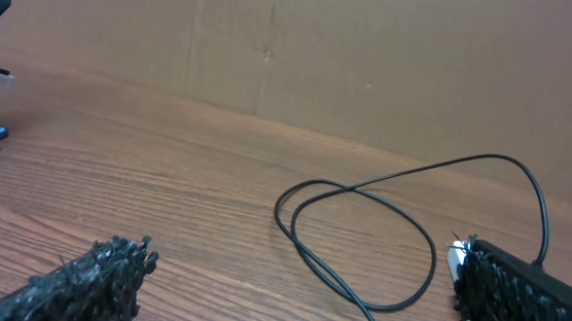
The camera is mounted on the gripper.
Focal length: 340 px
[request] Still short of the charger at (349, 189) after the jaws advance 70 centimeters straight ahead?
[reply] No.
[request] Which way should I jog the tool to line it up with the charger at (349, 189), left or right?
[reply] right
